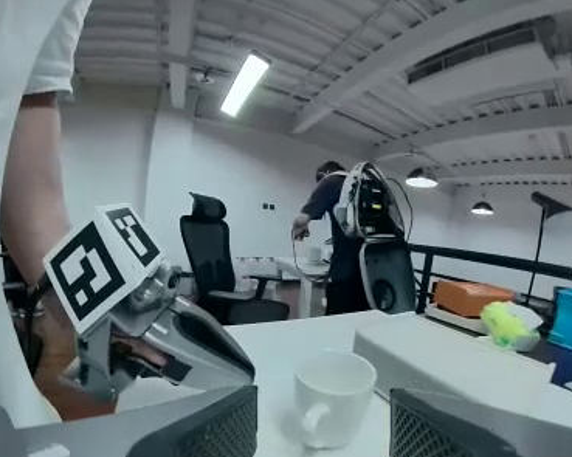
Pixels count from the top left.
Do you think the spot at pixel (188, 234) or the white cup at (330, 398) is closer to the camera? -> The white cup at (330, 398)
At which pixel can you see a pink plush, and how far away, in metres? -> This image doesn't seem to have a pink plush in it.
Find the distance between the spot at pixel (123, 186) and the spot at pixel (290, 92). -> 2.72 m
